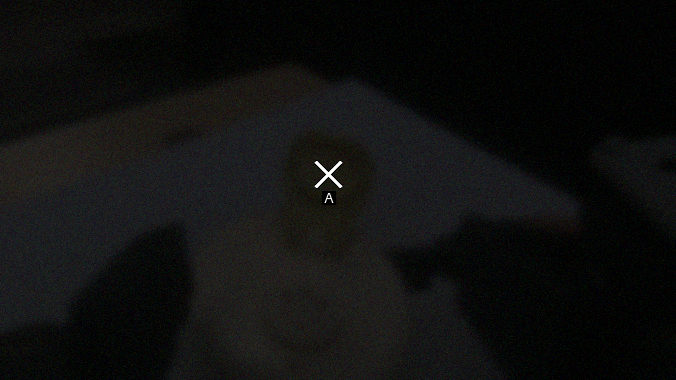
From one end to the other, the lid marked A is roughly 4.5 cm.
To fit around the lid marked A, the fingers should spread 3.0 cm.
